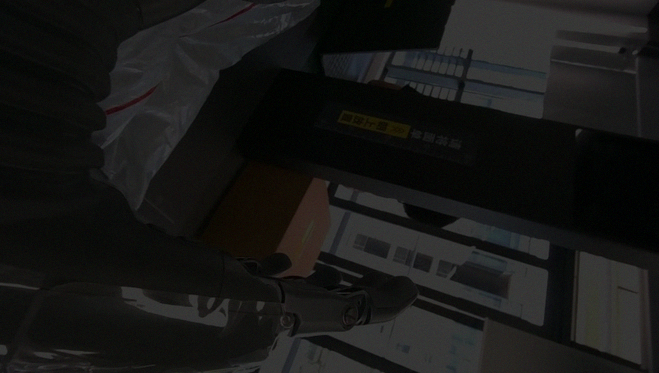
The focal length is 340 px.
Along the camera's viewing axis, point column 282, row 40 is 505 mm out.
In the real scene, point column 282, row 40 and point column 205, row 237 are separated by 316 mm, point to point.
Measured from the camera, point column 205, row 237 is 484 mm away.
